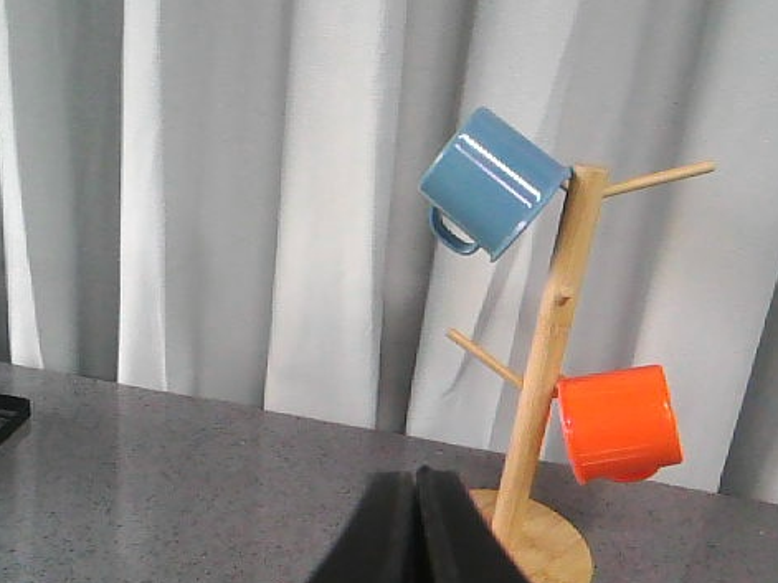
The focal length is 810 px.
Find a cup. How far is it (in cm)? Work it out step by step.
Position in the image: (491, 179)
Edges: (441, 150), (528, 224)
Span in pixels = √((528 − 441)² + (224 − 150)²) = 114 px
Physical span ≈ 6.7 cm
Distance = focal length × physical span ÷ span in pixels = 810 × 6.7 ÷ 114 = 47.6 cm
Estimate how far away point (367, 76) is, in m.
0.608
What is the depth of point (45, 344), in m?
0.747
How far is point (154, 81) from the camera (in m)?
0.619
